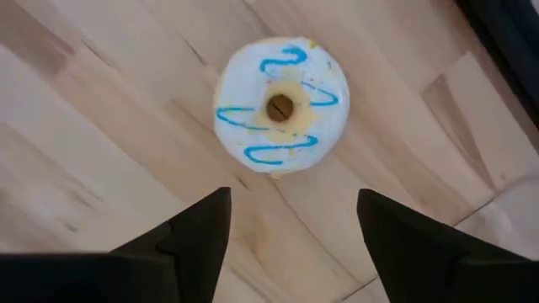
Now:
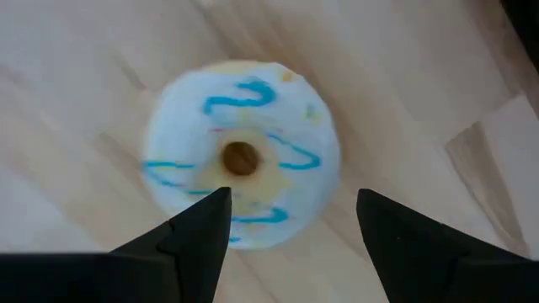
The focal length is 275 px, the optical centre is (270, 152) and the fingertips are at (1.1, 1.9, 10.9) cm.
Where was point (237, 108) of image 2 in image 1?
[282, 66]
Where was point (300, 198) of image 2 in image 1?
[325, 126]
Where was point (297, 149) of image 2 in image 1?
[323, 91]
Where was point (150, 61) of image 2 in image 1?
[210, 43]
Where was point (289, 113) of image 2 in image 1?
[316, 67]
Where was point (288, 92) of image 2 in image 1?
[315, 53]
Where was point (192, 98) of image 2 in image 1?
[252, 60]
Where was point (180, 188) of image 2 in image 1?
[243, 126]
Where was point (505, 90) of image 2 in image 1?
[457, 50]
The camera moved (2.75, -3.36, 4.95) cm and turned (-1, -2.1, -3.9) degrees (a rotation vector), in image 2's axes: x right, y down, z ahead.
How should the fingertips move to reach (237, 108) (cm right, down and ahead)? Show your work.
Match in image 1: (282, 66)
Lens distortion: small
Corrected for the turn = (282, 66) rotated by (1, 2.1, 3.9) degrees = (298, 62)
Disparity in x = 298 - 237 = 61 px
Pixels from centre = 298 - 270 = 28 px
Depth = (focal length × move right - pixels from centre × move ahead) / disparity = (275 × 2.75 - 28 × 4.95) / 61 = (756.25 - 138.6) / 61 = 617.65 / 61 = 10.1 cm
Right of the camera = (x - centre x) × depth / focal length = (237 - 270) × 10.1 / 275 = -1.2 cm
Down from the camera = (y - centre y) × depth / focal length = (108 - 152) × 10.1 / 275 = -1.6 cm
From the fingertips = (right, down, depth) - fingertips = (-1.2, -1.6, 10.1) - (1.1, 1.9, 10.9) = (-2.3, -3.5, -0.8) cm
Is that point where the fingertips would close? no
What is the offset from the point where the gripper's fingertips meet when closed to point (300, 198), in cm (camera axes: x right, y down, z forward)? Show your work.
Match in image 1: (325, 126)
Lens distortion: small
Corrected for the turn = (325, 126) rotated by (1, 2.1, 3.9) degrees = (337, 125)
Disparity in y = 125 - 198 = -73 px
Pixels from centre = 125 - 152 = -27 px
Depth = (focal length × move down - pixels from centre × move ahead) / disparity = (275 × (-3.36) - (-27) × 4.95) / (-73) = (-924 - (-133.65)) / (-73) = -790.35 / (-73) = 10.8 cm
Right of the camera = (x - centre x) × depth / focal length = (300 - 270) × 10.8 / 275 = 1.2 cm
Down from the camera = (y - centre y) × depth / focal length = (198 - 152) × 10.8 / 275 = 1.8 cm
From the fingertips = (right, down, depth) - fingertips = (1.2, 1.8, 10.8) - (1.1, 1.9, 10.9) = (0.1, -0.1, -0.1) cm
Is that point where the fingertips would close? yes
